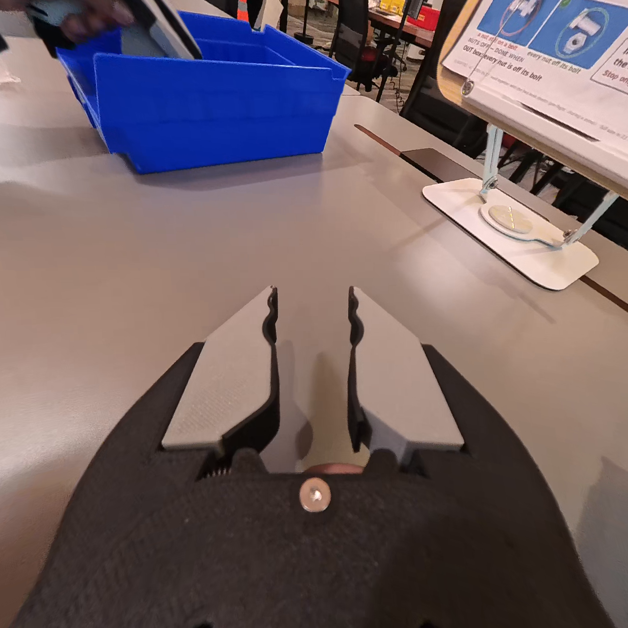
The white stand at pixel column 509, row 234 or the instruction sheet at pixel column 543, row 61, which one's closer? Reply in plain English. Of the white stand at pixel column 509, row 234 and the instruction sheet at pixel column 543, row 61, the one nearer the lens is the instruction sheet.
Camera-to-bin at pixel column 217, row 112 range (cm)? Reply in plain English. The bin at pixel column 217, row 112 lies at roughly 28.5 cm from the camera.
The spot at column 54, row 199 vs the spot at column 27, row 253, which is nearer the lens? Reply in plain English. Checking the spot at column 54, row 199 against the spot at column 27, row 253, the one with less depth is the spot at column 27, row 253.
